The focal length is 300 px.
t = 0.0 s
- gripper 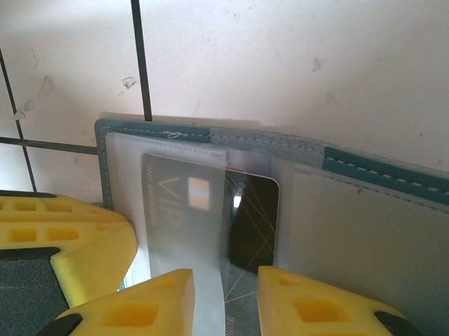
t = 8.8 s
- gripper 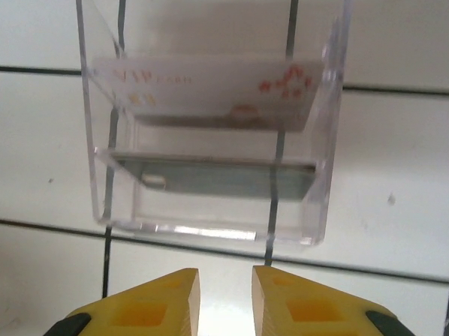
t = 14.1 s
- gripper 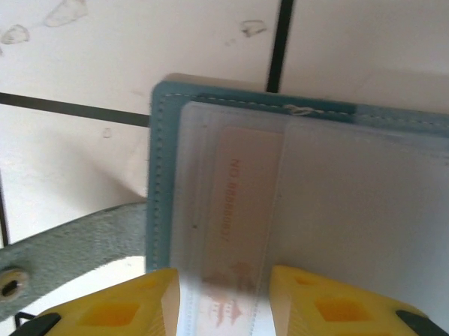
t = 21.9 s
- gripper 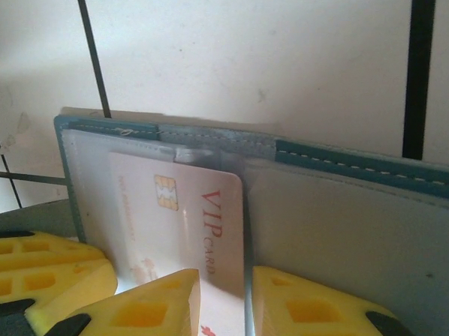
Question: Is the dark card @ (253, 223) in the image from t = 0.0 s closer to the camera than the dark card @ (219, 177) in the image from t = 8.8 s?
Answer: yes

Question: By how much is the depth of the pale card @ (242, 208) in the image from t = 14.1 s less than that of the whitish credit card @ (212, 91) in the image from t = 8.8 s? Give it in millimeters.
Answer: 33

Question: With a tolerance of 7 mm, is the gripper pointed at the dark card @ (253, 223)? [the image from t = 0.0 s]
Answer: no

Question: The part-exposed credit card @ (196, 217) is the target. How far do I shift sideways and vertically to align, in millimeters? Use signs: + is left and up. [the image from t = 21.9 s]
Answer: 9, 17

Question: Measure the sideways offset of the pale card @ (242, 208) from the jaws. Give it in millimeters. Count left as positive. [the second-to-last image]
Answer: -5

